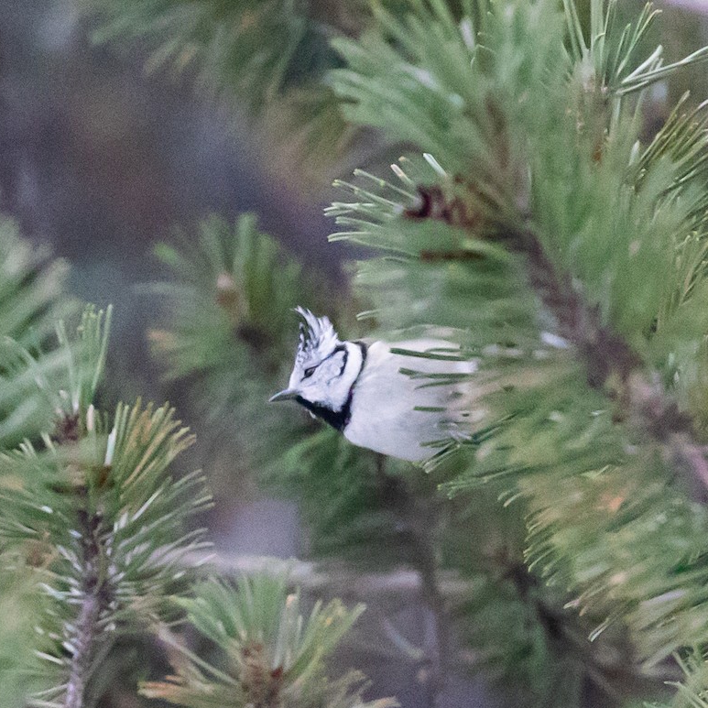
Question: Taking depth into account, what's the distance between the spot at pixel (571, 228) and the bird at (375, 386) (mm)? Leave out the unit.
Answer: 162

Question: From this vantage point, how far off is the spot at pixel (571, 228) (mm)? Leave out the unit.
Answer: 298

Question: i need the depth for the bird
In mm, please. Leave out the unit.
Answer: 452

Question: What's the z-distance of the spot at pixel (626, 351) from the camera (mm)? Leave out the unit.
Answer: 305

